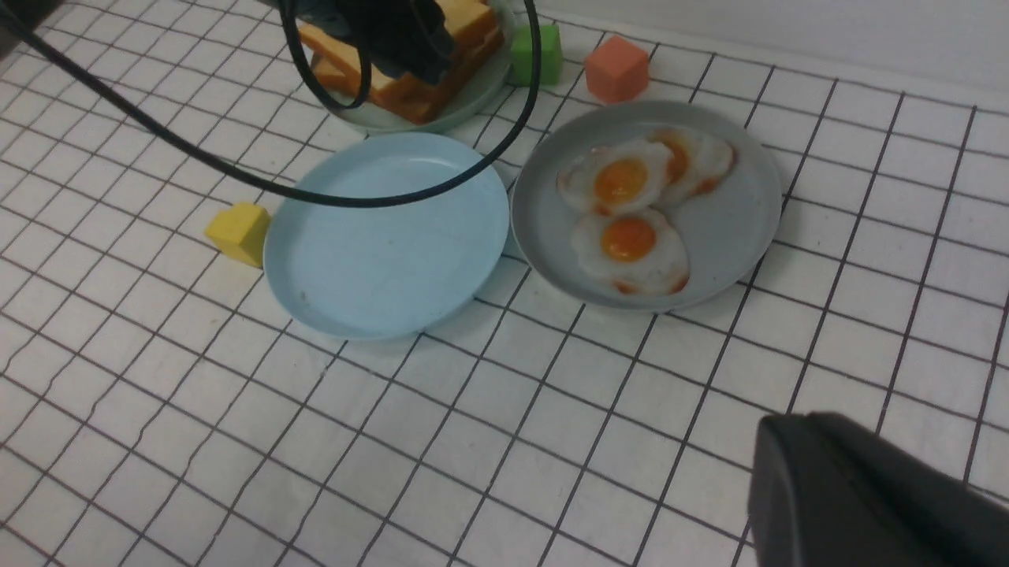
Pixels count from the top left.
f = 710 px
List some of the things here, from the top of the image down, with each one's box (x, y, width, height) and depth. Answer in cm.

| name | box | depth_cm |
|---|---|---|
| pale green plate | [331, 0, 185, 134] | 61.0 |
| green block | [511, 24, 53, 62] | 57.9 |
| red block | [585, 35, 65, 69] | 55.0 |
| gray plate | [512, 102, 269, 209] | 49.6 |
| fried egg | [649, 128, 87, 82] | 52.2 |
| light blue plate | [264, 133, 244, 206] | 53.2 |
| fried egg | [557, 139, 117, 77] | 50.7 |
| yellow block | [204, 202, 66, 65] | 53.4 |
| fried egg | [572, 209, 118, 86] | 49.4 |

